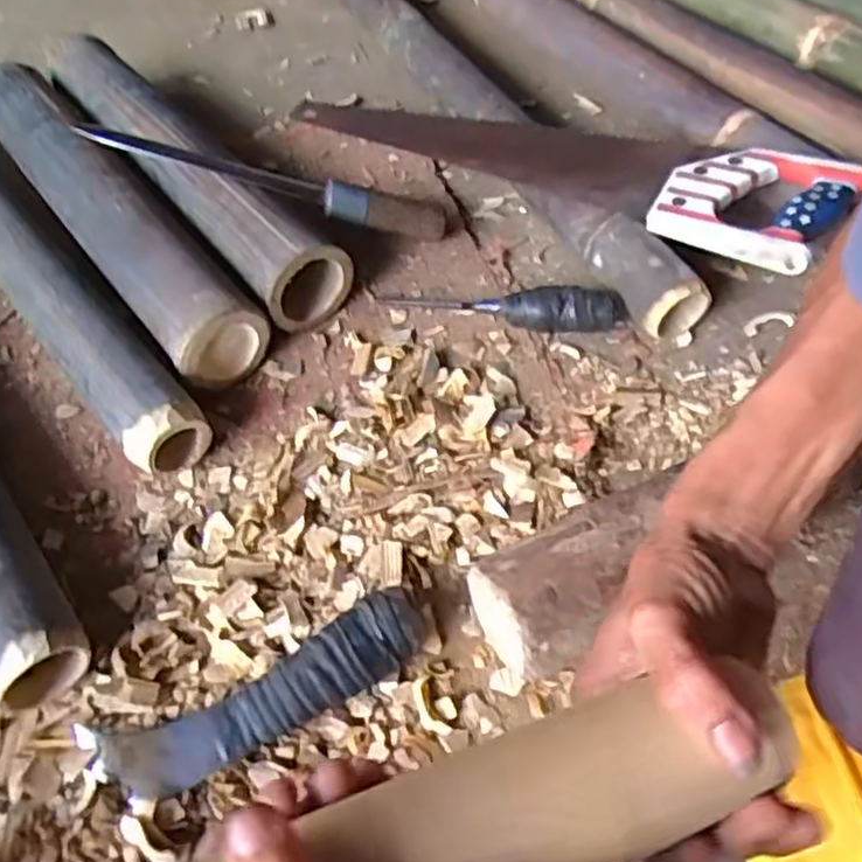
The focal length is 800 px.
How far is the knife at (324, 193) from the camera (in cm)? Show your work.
Opposite edges: (75, 131), (447, 221)
Real span across the line of sight ≈ 33.8 cm
Span in pixels = √((447 − 75)² + (221 − 131)²) = 383 px
Depth = focal length × real span / span in pixels = 800 × 33.8 / 383 = 70.6 cm
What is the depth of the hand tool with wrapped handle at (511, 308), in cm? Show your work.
Opposite edges: (381, 302), (625, 304)
Real span across the line of sight ≈ 20.4 cm
Span in pixels = √((625 − 381)² + (304 − 302)²) = 244 px
Depth = focal length × real span / span in pixels = 800 × 20.4 / 244 = 66.9 cm
